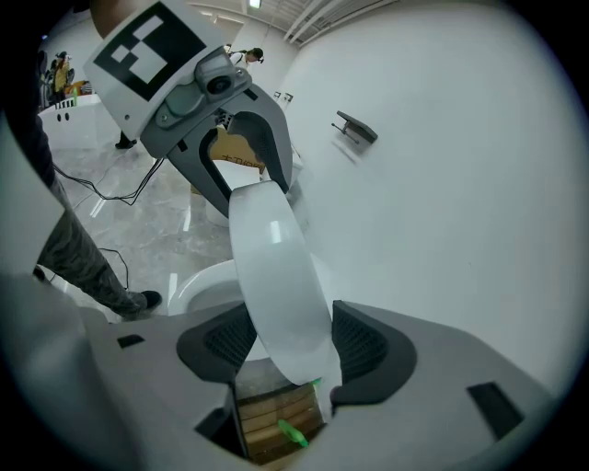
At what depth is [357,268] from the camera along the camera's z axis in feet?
1.869

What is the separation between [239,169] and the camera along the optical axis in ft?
3.249

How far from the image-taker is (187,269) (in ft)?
2.581

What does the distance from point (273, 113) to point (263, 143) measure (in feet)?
0.103

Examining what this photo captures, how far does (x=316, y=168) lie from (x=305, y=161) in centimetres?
20.0

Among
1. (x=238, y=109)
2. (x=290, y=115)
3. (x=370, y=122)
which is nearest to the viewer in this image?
(x=238, y=109)

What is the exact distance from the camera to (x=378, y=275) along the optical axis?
0.485 metres

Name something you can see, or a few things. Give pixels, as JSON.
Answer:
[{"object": "lid", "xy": [277, 277]}]

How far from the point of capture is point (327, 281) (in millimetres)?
618

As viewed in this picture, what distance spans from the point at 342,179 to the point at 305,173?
40.8 cm

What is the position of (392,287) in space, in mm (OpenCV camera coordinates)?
(365, 198, 430)

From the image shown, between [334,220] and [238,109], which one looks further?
[334,220]

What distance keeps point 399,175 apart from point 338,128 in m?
0.466

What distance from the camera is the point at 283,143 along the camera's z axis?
12.1 cm

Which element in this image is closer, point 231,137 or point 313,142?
point 231,137

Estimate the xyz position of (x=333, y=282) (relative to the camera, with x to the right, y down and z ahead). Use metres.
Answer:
(0.196, 0.238, 0.639)

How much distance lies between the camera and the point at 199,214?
1065mm

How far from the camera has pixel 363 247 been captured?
563 millimetres
